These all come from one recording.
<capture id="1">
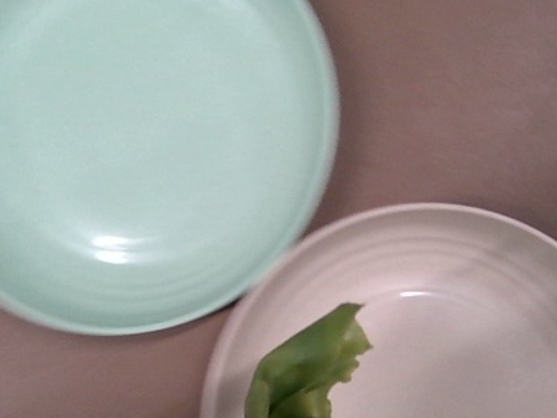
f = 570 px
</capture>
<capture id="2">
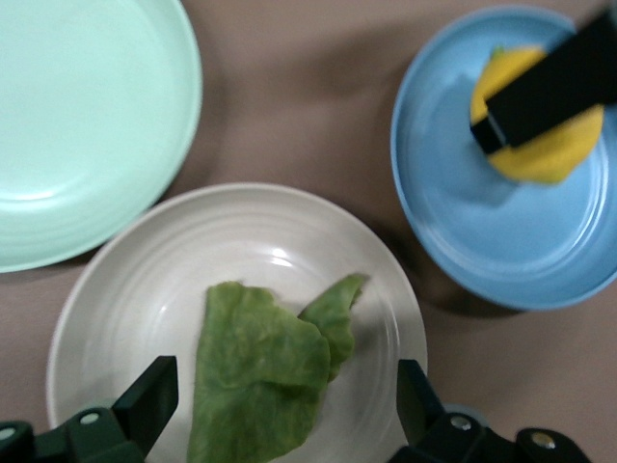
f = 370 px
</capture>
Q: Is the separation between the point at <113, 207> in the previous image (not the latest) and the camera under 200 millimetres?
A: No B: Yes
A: A
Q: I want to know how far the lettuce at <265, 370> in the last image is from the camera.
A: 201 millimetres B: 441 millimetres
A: A
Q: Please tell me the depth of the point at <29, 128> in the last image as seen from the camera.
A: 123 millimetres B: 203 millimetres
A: B
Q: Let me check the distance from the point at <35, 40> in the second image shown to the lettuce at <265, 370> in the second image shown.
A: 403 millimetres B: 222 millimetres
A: B
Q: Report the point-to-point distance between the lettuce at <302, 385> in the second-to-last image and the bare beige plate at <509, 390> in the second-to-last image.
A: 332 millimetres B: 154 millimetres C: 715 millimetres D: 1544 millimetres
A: B
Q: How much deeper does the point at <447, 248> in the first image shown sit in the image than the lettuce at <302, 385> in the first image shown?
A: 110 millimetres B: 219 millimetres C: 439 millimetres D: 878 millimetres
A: A
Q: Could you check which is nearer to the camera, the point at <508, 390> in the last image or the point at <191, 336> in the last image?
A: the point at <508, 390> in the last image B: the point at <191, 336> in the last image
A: B
